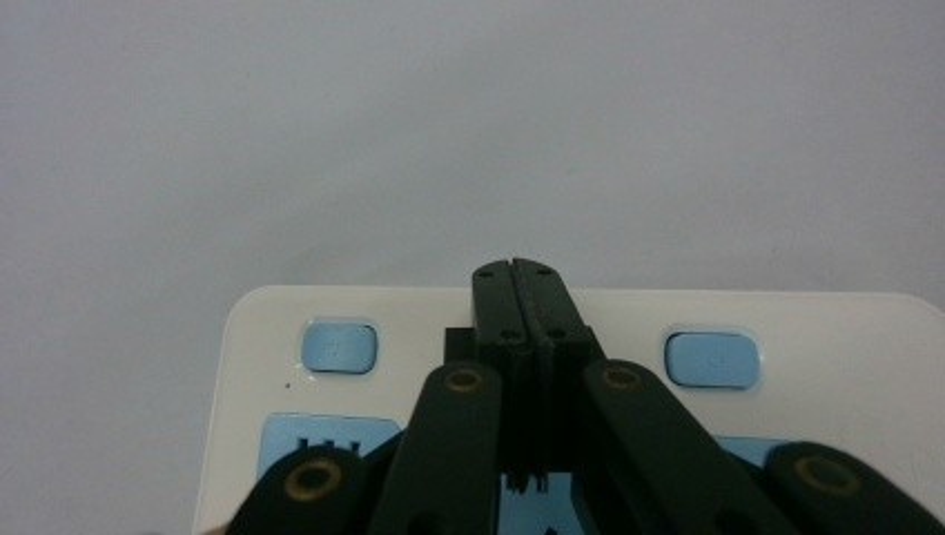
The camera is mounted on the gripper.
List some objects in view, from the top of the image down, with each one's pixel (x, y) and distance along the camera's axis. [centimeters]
- blue rectangular block: [703, 360]; 10.6 cm
- white plastic board: [863, 375]; 10.3 cm

